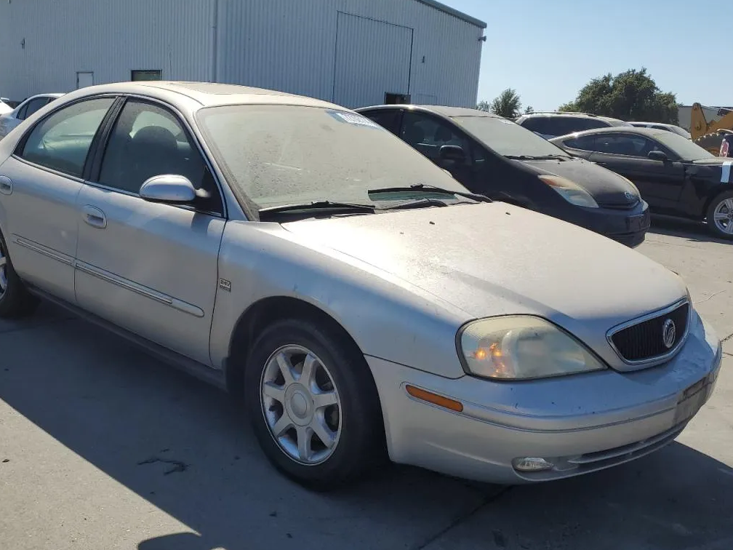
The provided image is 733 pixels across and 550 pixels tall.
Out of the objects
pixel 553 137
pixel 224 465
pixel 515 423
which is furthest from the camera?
pixel 553 137

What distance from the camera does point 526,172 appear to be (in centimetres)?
697

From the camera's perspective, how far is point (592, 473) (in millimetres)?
3244

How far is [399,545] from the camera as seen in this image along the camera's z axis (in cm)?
263

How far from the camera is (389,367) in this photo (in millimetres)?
2546

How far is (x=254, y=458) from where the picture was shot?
10.4 feet

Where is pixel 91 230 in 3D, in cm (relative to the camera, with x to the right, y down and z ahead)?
(-143, -23, 367)

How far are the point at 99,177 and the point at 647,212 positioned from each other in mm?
5688

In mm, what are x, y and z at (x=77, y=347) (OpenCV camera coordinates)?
(-1781, 446, 4364)

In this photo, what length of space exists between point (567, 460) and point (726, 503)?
41.8 inches

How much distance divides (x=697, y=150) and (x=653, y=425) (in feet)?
31.2

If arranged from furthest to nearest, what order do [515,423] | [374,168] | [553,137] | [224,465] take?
[553,137]
[374,168]
[224,465]
[515,423]

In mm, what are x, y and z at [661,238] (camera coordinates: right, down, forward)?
(4034, -506, 10017)

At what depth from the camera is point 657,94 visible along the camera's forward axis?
194ft

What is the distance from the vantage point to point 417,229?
123 inches

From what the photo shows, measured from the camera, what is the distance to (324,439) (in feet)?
9.21

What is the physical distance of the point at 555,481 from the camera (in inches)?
123

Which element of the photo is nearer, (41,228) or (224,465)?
(224,465)

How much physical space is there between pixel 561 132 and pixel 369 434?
12.4 metres

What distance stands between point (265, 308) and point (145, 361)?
1577 mm

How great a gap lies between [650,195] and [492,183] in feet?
15.3

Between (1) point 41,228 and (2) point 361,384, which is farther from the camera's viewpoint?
(1) point 41,228

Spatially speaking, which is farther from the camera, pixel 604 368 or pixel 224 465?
pixel 224 465
